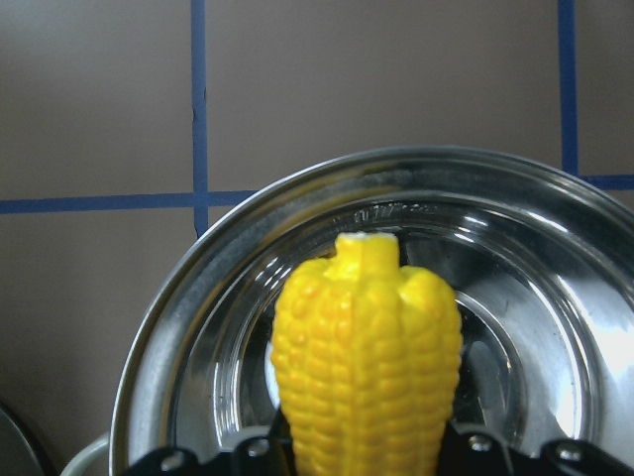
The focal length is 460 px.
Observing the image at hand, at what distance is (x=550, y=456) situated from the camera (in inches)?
4.19

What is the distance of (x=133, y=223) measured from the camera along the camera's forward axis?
0.318 m

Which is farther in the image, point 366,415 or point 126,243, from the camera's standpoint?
point 126,243

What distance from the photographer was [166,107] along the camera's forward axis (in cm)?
31.8

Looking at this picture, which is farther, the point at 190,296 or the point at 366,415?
the point at 190,296

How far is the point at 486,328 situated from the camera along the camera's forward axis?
0.256 m

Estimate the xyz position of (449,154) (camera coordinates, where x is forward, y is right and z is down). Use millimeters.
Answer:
(178, 51, -33)

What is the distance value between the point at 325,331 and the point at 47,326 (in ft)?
0.913

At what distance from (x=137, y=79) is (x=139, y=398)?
23.0cm

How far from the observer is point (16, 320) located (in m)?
0.325

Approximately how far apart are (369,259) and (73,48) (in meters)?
0.305

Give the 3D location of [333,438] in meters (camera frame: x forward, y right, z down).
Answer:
(0.127, 0.004, 0.055)

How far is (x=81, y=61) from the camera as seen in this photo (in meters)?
0.324

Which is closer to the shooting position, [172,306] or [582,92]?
[172,306]

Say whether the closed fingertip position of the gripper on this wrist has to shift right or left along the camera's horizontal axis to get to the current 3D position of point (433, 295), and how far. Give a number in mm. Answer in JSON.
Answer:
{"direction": "right", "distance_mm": 20}

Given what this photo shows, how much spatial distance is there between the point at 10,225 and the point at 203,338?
0.215 m

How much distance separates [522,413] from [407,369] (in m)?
0.158

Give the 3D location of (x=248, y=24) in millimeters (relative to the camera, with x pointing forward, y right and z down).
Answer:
(315, -48, -147)

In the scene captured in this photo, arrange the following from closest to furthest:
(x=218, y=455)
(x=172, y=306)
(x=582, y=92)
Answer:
(x=218, y=455), (x=172, y=306), (x=582, y=92)

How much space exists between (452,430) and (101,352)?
26.8cm

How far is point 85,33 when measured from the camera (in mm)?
325

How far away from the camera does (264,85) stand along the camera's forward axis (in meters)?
0.312

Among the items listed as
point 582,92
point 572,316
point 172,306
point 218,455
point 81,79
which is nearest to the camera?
point 218,455

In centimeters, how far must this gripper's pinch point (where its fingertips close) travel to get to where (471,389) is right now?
12.6

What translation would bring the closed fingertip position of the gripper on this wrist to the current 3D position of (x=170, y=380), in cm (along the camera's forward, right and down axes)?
(2.8, -7.3, 0.0)

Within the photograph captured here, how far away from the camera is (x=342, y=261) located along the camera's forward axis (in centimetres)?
13.4

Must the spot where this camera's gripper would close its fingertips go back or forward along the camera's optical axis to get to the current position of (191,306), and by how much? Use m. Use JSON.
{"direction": "forward", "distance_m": 0.028}
